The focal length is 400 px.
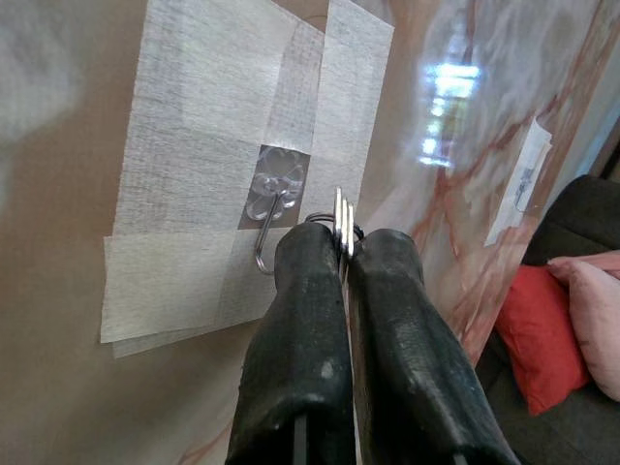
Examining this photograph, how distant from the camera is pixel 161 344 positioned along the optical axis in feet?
0.388

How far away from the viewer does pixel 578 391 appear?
2.990ft

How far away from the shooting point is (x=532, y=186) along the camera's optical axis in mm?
398

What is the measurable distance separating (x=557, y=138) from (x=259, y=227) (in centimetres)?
39.5

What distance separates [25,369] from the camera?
0.094 metres

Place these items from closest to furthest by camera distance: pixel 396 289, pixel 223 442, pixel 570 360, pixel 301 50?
pixel 396 289
pixel 301 50
pixel 223 442
pixel 570 360

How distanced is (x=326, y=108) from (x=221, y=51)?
4.4cm

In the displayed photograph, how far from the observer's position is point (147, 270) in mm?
106

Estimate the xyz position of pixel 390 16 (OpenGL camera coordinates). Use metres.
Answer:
(0.029, 0.075, -0.140)

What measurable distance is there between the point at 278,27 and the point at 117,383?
110 mm

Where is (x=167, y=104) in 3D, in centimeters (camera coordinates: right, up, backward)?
(-3.4, 2.9, -9.4)

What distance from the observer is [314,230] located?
100 mm

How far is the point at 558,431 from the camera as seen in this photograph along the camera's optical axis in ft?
2.948

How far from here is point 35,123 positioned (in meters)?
0.078

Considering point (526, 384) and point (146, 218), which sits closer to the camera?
point (146, 218)

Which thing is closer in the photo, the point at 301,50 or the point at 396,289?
the point at 396,289

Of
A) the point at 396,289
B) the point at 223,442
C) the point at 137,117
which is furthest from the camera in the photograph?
the point at 223,442

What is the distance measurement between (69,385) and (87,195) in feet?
0.171

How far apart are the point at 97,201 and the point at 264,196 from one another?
0.050 meters

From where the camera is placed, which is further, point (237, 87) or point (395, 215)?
point (395, 215)

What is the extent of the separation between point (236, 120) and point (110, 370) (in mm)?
78

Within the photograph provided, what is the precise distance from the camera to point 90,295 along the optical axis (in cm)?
9.8

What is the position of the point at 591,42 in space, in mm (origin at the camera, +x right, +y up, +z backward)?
(257, 168, -360)
